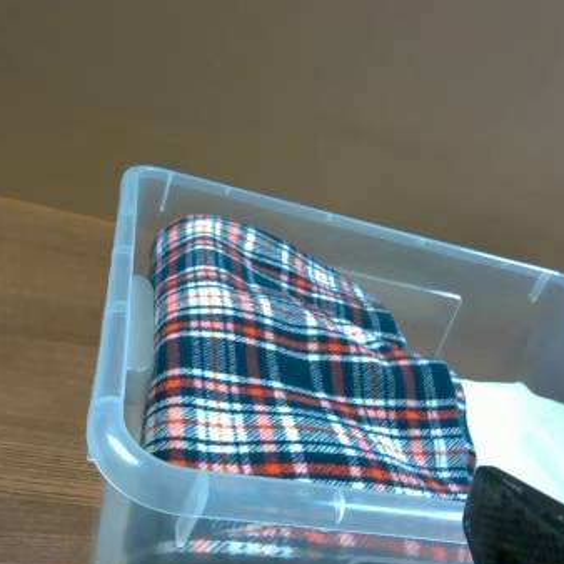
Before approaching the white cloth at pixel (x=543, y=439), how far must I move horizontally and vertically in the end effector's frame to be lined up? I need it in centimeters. Move the gripper 21.6 cm right and 16.1 cm down.
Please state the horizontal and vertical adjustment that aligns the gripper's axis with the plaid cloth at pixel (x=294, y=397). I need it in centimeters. The alignment correction needed for the plaid cloth at pixel (x=294, y=397) in the gripper's own frame is 3.9 cm right and 7.5 cm down.
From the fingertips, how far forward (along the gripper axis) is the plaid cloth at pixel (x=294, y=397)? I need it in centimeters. The plaid cloth at pixel (x=294, y=397): 13.1 cm.
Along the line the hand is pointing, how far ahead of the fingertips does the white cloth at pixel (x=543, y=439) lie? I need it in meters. The white cloth at pixel (x=543, y=439): 0.203 m.
